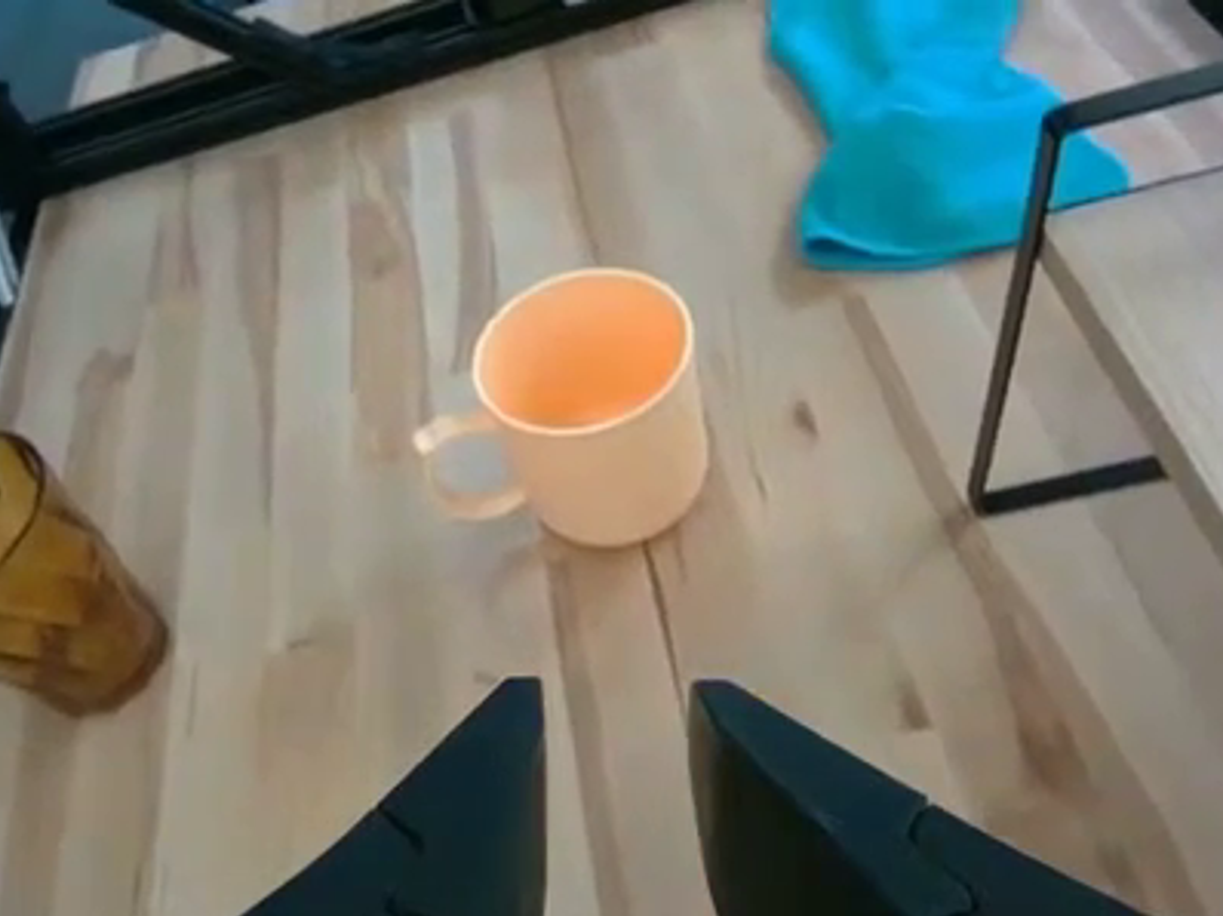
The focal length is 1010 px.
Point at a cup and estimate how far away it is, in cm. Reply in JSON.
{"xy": [588, 382], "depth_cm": 43.4}
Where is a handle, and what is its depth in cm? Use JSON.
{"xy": [450, 428], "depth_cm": 39.2}
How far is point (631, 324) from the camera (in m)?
0.410
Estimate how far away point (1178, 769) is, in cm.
33.6
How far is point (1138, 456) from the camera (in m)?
0.405
